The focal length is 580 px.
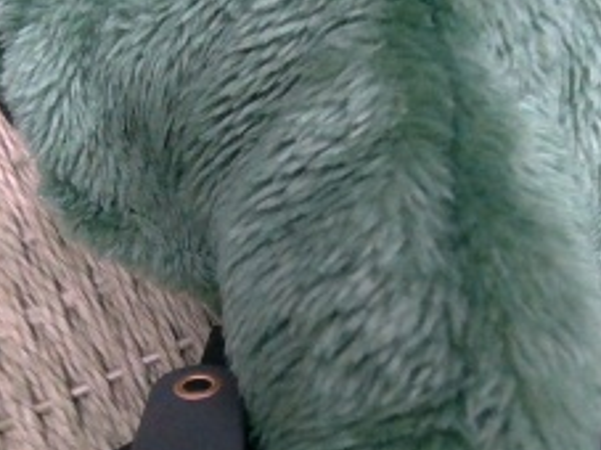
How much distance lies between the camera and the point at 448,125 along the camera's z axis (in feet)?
0.21

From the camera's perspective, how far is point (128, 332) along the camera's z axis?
0.17m

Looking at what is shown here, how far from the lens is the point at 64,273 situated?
0.576 feet

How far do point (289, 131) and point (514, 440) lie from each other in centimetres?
4.2

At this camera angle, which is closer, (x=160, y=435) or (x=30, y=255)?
(x=160, y=435)

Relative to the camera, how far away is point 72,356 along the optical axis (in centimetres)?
16.7

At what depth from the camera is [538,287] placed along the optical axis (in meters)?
0.06

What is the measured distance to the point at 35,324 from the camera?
0.17 metres

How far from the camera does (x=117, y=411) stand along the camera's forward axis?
0.528 ft

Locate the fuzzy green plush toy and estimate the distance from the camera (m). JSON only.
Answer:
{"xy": [422, 207], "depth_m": 0.062}

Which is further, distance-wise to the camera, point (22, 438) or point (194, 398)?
point (22, 438)

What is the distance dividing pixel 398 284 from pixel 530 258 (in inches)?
0.56

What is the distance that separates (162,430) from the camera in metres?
0.07

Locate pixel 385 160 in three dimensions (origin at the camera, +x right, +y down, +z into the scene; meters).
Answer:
(0.009, -0.007, 0.064)

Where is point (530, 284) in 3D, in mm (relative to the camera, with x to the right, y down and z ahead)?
(24, 6, 59)

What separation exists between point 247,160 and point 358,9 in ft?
0.07

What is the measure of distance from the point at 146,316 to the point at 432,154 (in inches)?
5.01
